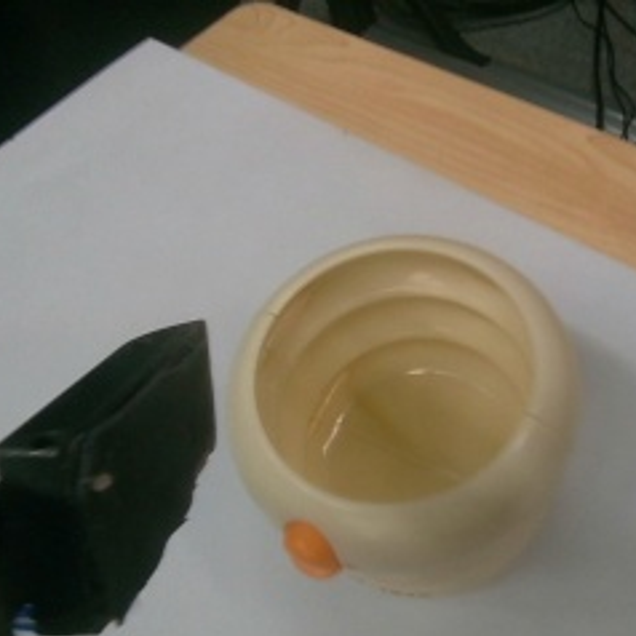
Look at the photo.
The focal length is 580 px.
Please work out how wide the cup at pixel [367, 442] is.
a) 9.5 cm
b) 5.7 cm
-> a)
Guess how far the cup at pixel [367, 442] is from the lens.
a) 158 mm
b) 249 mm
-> b)
